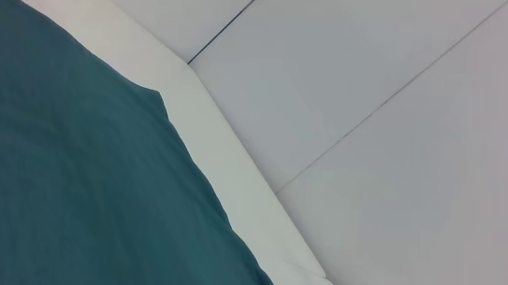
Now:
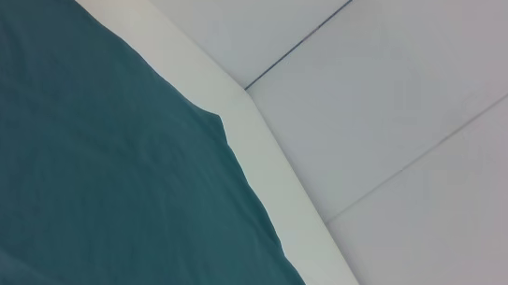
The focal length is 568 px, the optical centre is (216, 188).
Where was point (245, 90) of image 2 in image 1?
[188, 64]
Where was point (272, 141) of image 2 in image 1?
[218, 114]
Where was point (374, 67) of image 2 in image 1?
[314, 33]
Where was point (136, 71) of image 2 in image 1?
[64, 50]
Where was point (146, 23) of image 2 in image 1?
[76, 0]
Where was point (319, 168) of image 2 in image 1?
[266, 138]
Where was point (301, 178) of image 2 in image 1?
[250, 150]
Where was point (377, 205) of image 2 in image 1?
[324, 171]
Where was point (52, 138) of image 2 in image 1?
out of view
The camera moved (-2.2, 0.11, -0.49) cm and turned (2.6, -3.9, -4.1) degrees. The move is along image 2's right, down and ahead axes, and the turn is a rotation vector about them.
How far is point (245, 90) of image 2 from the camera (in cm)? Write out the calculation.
Match in image 1: (188, 64)
Lens distortion: small
Corrected for the turn = (188, 64) rotated by (-2.6, 3.9, 4.1) degrees = (235, 91)
Parallax in x = 235 - 245 = -10 px
Pixels from centre = 235 - 216 = 19 px
Depth = (focal length × move right - pixels from centre × move ahead) / parallax = (568 × (-2.2) - 19 × (-0.49)) / (-10) = (-1249.6 - (-9.31)) / (-10) = -1240.29 / (-10) = 124.0 cm
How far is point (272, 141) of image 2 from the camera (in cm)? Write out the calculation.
Match in image 1: (218, 114)
Lens distortion: small
Corrected for the turn = (218, 114) rotated by (-2.6, 3.9, 4.1) degrees = (261, 142)
Parallax in x = 261 - 272 = -11 px
Pixels from centre = 261 - 216 = 45 px
Depth = (focal length × move right - pixels from centre × move ahead) / parallax = (568 × (-2.2) - 45 × (-0.49)) / (-11) = (-1249.6 - (-22.05)) / (-11) = -1227.55 / (-11) = 111.6 cm
